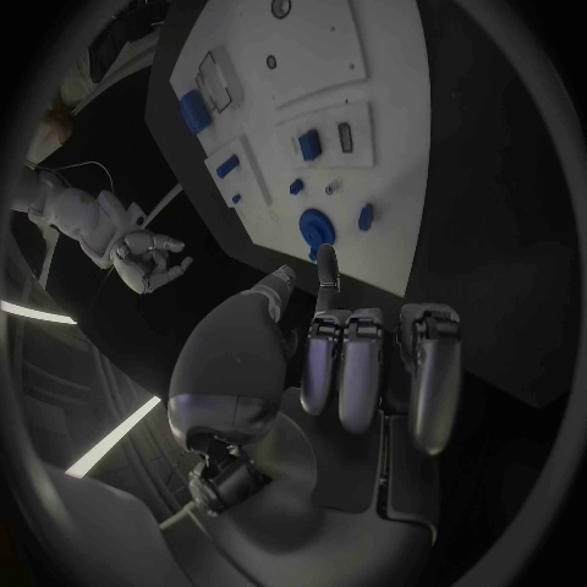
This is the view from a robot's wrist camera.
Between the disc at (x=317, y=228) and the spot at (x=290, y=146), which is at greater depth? the disc at (x=317, y=228)
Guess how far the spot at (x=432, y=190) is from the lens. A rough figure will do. 12 cm
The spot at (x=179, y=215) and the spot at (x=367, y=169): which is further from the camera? the spot at (x=179, y=215)
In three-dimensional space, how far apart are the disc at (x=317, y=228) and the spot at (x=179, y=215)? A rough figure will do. 148 cm
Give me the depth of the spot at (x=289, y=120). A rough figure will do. 15 cm
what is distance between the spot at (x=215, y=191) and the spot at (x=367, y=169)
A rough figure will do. 40 cm
